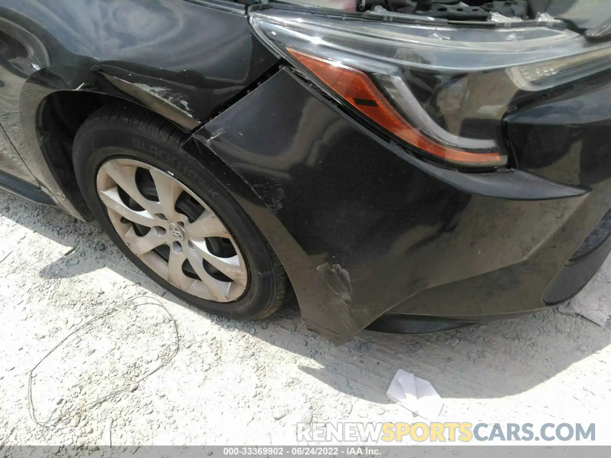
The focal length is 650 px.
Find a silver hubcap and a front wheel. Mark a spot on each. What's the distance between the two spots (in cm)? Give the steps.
Silver hubcap: at (172, 231), depth ≈ 151.5 cm
Front wheel: at (173, 216), depth ≈ 147.8 cm
Offset in the image plane ≈ 3.5 cm
Depth offset = 151.5 - 147.8 = 3.7 cm
Straight-line distance = √(offset in the image plane² + depth offset²) = √(3.5² + 3.7²) = 5.1 cm
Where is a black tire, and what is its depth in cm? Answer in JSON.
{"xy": [183, 165], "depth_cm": 133.9}
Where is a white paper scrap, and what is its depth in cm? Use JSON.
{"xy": [415, 395], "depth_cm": 150.3}
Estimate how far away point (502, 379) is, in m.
1.53
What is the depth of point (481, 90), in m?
1.11
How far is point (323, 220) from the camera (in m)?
1.23
